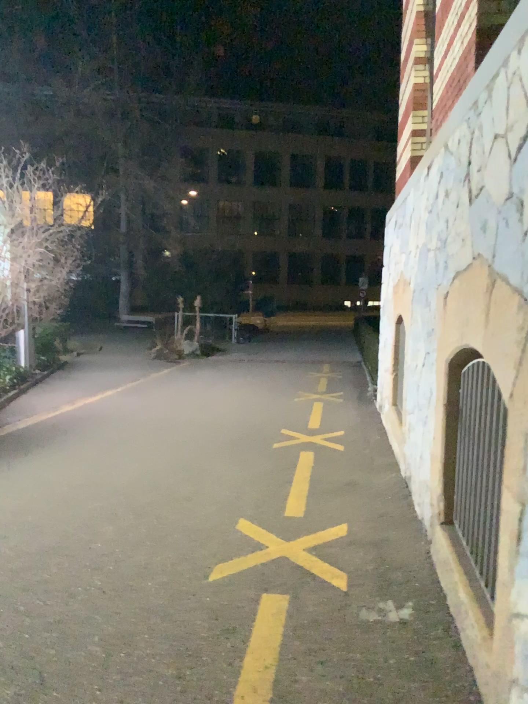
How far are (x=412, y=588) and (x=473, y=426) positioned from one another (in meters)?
1.12

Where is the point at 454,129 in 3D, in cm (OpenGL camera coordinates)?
(106, 120, -325)

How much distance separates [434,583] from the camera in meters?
3.34

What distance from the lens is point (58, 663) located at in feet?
8.53

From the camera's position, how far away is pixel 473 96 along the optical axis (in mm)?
2498

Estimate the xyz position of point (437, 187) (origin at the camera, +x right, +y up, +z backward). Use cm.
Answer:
(109, 99, -365)

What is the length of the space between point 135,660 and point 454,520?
1.74m

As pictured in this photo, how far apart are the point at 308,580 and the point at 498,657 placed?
154 centimetres

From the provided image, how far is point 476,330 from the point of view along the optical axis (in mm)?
2510

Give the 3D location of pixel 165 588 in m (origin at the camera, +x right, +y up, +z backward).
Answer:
(-0.55, -1.37, -3.26)

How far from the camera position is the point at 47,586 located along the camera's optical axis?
130 inches

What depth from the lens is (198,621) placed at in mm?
2930

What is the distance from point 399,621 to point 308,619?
1.49 feet

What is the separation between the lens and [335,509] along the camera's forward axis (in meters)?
4.46

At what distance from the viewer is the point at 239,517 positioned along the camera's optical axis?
4.34 m

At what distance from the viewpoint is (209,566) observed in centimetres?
354
